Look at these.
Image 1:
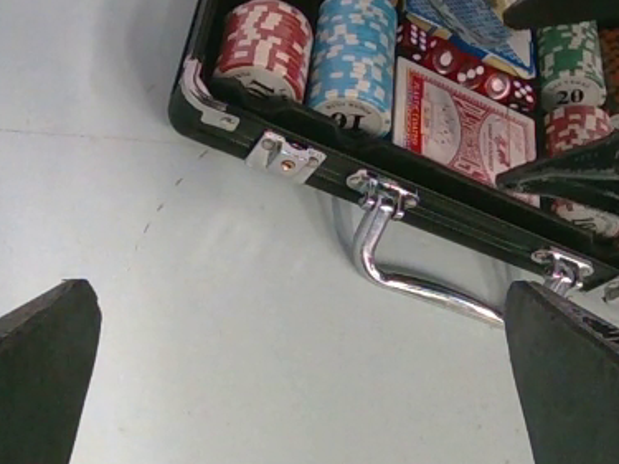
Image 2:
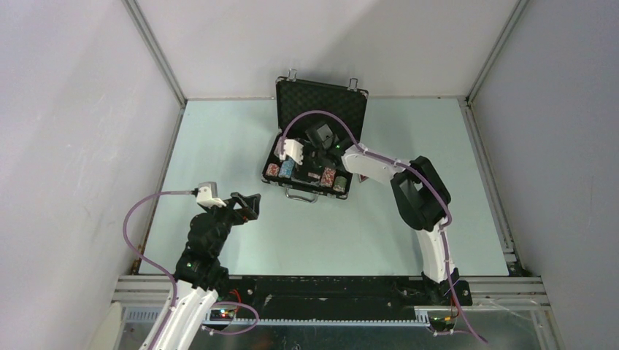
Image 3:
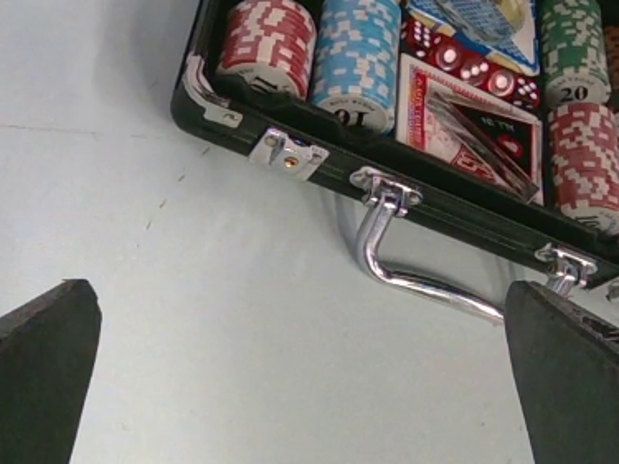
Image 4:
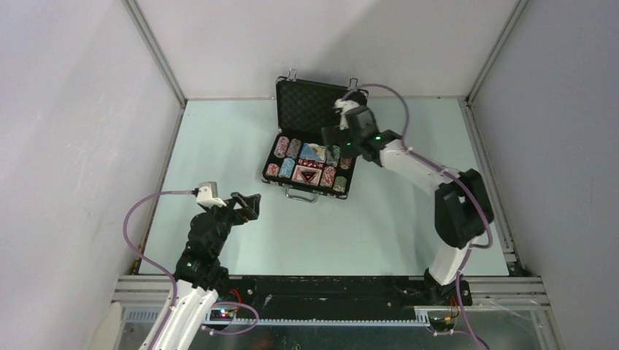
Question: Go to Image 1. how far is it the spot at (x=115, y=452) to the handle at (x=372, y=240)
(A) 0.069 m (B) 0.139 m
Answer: B

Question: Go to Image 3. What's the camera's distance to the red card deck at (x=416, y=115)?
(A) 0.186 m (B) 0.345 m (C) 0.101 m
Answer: B

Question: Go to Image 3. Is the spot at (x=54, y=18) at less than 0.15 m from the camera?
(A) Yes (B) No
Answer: B

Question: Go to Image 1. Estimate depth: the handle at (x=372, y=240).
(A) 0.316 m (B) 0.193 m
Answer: A

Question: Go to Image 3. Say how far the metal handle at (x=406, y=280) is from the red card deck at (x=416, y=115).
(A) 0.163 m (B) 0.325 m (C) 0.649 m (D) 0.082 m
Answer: D

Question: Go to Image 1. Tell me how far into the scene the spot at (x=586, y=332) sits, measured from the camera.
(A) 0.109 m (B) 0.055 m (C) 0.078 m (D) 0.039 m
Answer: A

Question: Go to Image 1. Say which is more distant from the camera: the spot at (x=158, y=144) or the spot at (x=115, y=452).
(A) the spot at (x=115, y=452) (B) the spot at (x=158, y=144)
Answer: B

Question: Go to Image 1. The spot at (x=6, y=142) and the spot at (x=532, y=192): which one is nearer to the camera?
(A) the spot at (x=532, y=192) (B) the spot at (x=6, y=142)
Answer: B

